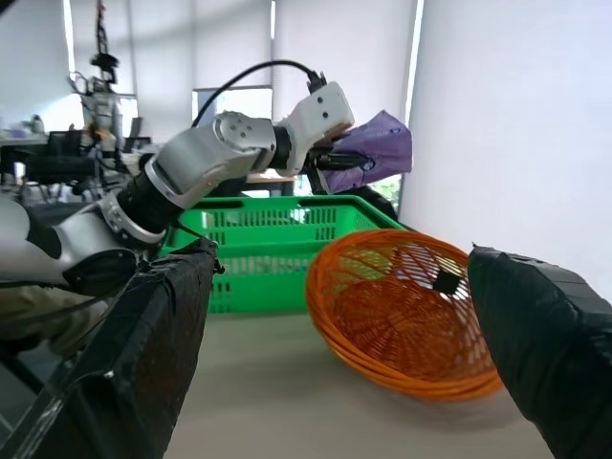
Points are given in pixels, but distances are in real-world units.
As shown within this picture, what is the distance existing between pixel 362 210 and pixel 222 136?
436 millimetres

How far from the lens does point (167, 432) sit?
0.224ft

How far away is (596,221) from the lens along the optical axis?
0.682 m

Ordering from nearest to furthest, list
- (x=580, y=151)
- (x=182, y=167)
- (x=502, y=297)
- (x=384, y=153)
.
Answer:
(x=502, y=297) < (x=182, y=167) < (x=384, y=153) < (x=580, y=151)

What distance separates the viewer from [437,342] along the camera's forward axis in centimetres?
43.7

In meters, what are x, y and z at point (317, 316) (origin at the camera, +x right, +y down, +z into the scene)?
(0.019, 0.085, 0.380)

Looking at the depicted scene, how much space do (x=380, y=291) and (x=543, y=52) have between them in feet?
2.236

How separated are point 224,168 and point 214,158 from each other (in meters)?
0.013

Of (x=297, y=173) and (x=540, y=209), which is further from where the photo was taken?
(x=540, y=209)

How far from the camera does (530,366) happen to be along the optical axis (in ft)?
0.239

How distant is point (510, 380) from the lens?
0.080m

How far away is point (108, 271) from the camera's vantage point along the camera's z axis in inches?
13.54

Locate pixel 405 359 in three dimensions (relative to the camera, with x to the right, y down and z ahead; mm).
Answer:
(117, 141, 415)

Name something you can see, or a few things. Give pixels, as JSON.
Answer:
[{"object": "green basket", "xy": [277, 243]}]

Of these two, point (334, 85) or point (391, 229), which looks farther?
point (391, 229)

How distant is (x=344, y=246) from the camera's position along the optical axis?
0.499m

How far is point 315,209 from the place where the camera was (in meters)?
0.775

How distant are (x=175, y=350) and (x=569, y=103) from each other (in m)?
0.914
